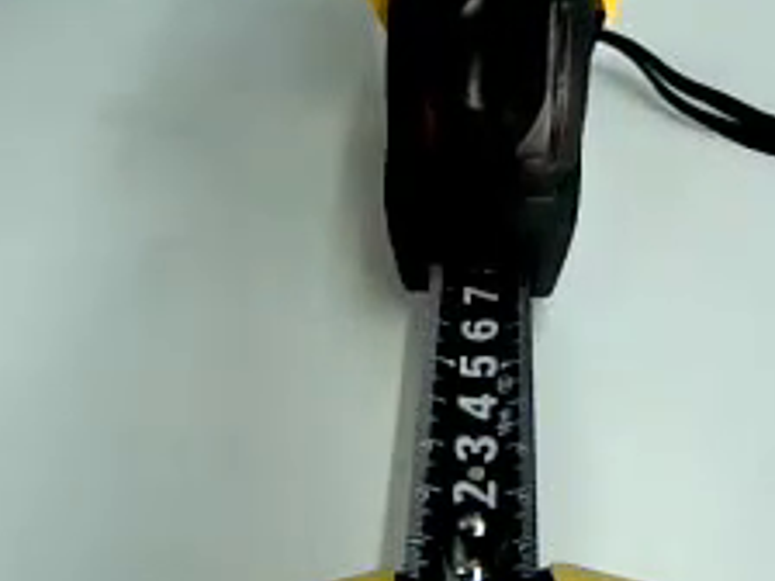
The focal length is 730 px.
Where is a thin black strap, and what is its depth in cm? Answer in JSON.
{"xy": [714, 108], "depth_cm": 24.1}
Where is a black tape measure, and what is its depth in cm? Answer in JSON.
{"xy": [475, 523], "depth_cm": 12.3}
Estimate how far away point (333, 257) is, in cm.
19.4
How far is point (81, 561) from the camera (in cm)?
13.1
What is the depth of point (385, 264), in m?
0.19
